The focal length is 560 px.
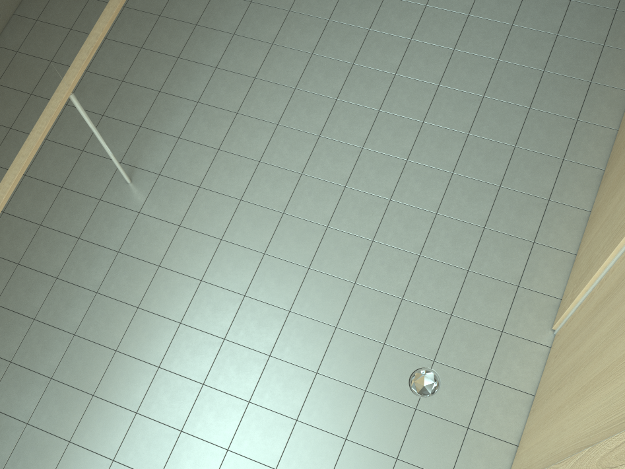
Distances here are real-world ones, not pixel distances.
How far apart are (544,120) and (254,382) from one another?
263 cm

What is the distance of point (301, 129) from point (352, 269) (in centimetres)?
116

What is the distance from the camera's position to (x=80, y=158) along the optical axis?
14.6ft

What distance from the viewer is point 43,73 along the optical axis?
192 inches

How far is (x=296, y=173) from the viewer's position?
4156mm

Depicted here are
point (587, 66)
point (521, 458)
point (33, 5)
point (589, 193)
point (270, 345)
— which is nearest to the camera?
point (521, 458)

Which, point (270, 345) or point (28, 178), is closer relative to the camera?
point (270, 345)

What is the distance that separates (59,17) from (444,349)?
407 centimetres

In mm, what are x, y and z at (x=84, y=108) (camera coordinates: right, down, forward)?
(-1703, -896, 4670)

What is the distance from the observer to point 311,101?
4.46 meters

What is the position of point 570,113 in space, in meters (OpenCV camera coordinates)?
(1.74, -0.78, 4.15)

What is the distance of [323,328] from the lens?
3534mm

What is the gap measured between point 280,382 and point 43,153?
255 centimetres

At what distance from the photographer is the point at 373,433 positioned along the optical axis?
3.15 m

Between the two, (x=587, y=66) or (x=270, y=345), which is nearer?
(x=270, y=345)

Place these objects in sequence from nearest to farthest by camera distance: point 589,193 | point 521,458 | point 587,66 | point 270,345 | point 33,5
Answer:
point 521,458 < point 270,345 < point 589,193 < point 587,66 < point 33,5

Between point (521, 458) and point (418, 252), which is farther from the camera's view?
point (418, 252)

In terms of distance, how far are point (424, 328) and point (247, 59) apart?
8.18 ft

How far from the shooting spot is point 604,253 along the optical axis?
109 inches

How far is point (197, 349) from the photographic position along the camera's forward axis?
3554 mm

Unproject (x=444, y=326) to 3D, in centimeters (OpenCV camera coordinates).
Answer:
(82, 55, 345)

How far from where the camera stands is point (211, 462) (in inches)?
124

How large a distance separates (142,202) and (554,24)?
3.18 m
